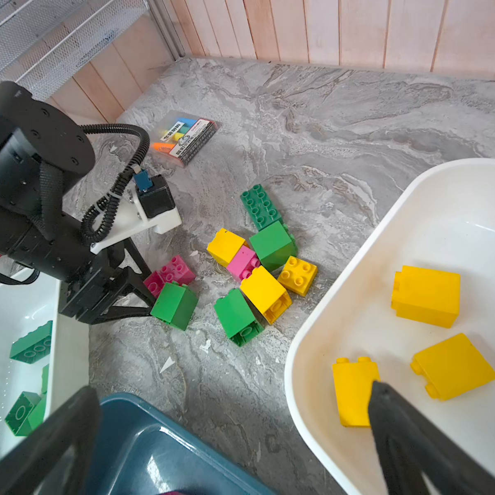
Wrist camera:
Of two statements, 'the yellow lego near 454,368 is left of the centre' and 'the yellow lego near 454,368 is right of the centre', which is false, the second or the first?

The first.

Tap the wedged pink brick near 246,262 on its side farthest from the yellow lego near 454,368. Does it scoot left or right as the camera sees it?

Right.

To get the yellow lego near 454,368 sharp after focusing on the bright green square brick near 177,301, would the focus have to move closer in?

Yes.

